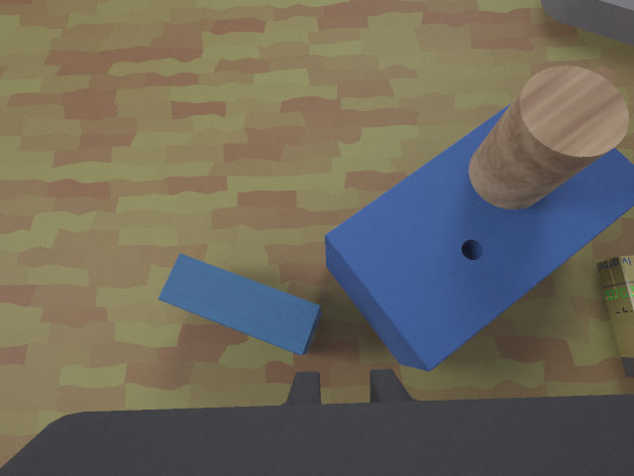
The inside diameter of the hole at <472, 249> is 0.8 centimeters.
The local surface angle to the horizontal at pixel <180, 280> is 0°.
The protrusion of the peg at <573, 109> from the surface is 4.3 centimeters.
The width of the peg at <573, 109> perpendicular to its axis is 3.1 centimeters.
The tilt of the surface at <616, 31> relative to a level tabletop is 90°.
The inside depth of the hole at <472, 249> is 1.4 centimeters.
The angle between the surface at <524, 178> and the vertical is 0°.
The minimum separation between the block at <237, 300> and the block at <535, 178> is 1.7 centimeters.
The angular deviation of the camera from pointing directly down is 16°.
